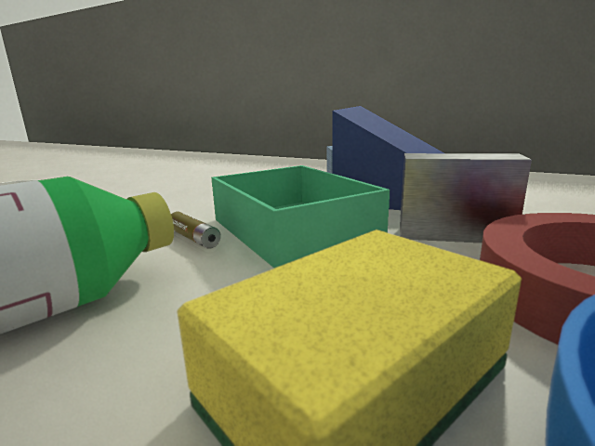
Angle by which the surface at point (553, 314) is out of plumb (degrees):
0
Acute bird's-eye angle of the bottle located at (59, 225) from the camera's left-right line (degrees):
44
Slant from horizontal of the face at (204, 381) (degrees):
90
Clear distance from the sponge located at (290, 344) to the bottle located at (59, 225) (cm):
7.0
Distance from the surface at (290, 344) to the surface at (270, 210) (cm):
12.0
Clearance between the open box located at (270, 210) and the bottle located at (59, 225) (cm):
4.8
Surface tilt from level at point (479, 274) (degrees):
0
